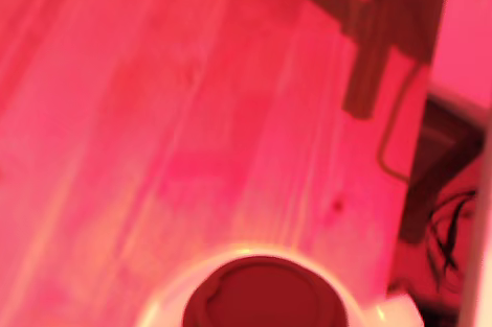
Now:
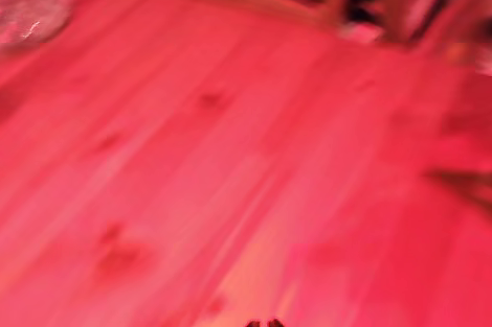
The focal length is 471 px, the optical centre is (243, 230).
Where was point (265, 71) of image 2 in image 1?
out of view
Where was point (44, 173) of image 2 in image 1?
out of view
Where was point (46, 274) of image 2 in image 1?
out of view
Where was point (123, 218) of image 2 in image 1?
out of view
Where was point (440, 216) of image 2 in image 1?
[266, 18]
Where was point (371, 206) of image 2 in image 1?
[180, 15]
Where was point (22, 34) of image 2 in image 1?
out of view
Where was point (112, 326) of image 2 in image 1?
out of view
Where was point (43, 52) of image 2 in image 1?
out of view
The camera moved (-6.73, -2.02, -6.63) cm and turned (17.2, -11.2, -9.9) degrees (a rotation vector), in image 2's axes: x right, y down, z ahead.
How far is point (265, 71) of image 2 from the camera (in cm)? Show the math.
Match in image 1: out of view, so can't triangulate
Depth by eye ≈ 49.3 cm
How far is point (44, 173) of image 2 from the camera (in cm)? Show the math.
Match in image 1: out of view, so can't triangulate
Depth by eye ≈ 42.1 cm
